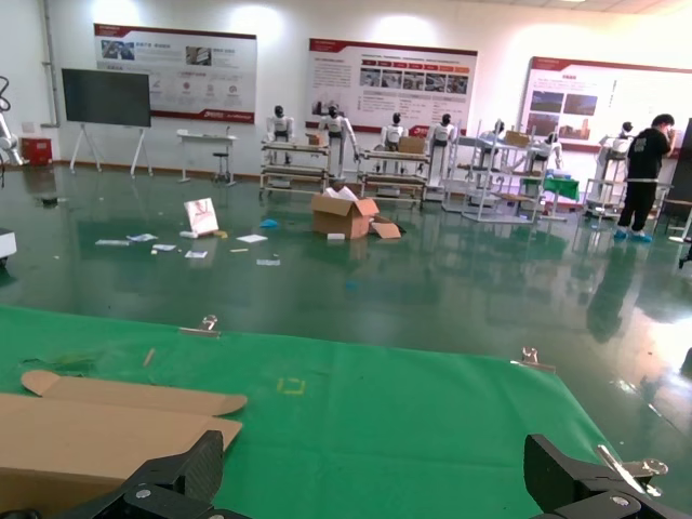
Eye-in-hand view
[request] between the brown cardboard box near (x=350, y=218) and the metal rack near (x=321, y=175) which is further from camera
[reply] metal rack
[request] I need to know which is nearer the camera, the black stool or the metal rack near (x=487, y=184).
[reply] metal rack
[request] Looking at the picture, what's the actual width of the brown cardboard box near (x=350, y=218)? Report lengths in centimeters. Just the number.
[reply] 34.2
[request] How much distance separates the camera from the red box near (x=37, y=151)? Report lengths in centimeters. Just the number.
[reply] 720.3
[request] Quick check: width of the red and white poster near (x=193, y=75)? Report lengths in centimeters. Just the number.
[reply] 143.6
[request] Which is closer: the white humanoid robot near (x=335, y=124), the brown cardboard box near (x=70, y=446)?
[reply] brown cardboard box
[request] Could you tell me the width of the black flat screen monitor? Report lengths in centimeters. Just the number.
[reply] 83.8
